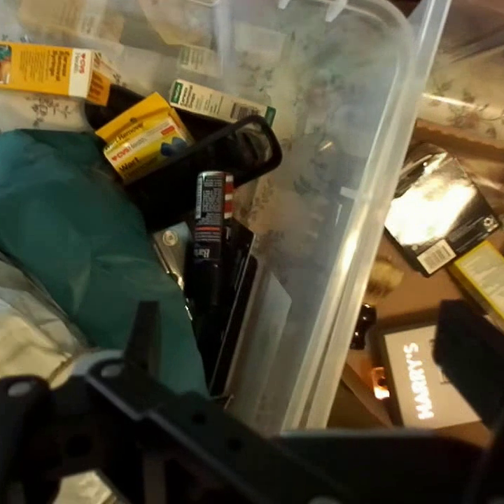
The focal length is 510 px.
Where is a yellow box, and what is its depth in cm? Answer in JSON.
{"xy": [143, 136], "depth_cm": 51.3}
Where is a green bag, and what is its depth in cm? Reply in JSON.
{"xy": [62, 230], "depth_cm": 31.0}
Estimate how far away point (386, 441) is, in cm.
9.5
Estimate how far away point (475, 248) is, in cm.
55.6
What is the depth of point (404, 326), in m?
0.59
